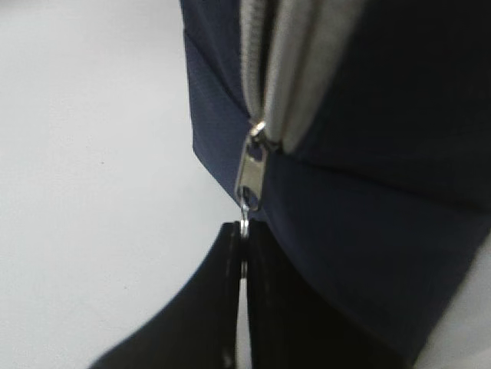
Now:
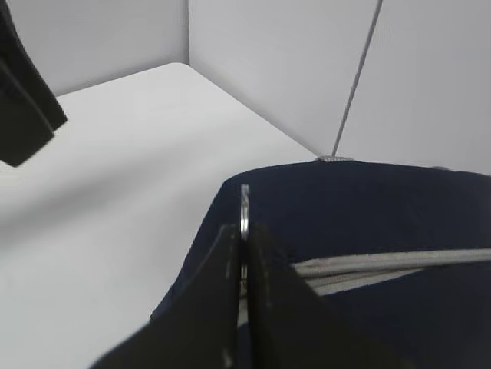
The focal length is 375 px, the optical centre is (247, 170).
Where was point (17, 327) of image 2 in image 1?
[3, 106]
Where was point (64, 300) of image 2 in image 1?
[66, 72]
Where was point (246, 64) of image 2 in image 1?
out of view
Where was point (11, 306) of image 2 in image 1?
out of view
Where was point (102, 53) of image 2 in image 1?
out of view
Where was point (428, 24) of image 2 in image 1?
out of view
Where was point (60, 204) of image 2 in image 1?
out of view
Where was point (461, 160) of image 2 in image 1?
out of view
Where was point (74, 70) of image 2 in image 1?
out of view
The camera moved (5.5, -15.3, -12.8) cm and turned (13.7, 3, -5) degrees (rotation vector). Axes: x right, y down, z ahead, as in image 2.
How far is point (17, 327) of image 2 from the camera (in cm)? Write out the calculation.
In image 1: (3, 106)
Lens distortion: small
Without the rotation = (3, 106) rotated by (-13.7, -3, 5) degrees = (-18, 173)
Shift in y = 173 − 327 = -154 px
Pixels from centre = 173 − 170 = 3 px
Depth = (focal length × move down − pixels from centre × move ahead) / shift = (375 × (-15.3) − 3 × (-12.8)) / (-154) = (-5737.5 − (-38.4)) / (-154) = -5699.1 / (-154) = 37.0 cm
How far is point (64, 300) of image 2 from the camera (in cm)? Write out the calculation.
In image 1: (66, 72)
Lens distortion: small
Without the rotation = (66, 72) rotated by (-13.7, -3, 5) degrees = (54, 147)
Shift in y = 147 − 300 = -153 px
Pixels from centre = 147 − 170 = -23 px
Depth = (focal length × move down − pixels from centre × move ahead) / shift = (375 × (-15.3) − (-23) × (-12.8)) / (-153) = (-5737.5 − 294.4) / (-153) = -6031.9 / (-153) = 39.4 cm
